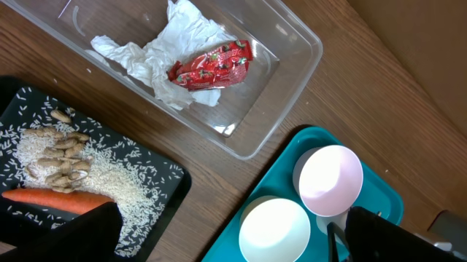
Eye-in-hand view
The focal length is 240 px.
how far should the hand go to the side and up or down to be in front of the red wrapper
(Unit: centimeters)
2.4 left, 0.8 up
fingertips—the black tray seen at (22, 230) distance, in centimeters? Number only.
38.3
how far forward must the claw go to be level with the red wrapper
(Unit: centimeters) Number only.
24.3
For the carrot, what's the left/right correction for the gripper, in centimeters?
21.6 left
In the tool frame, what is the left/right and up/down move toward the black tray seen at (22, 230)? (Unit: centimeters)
29.2 left, 19.2 down
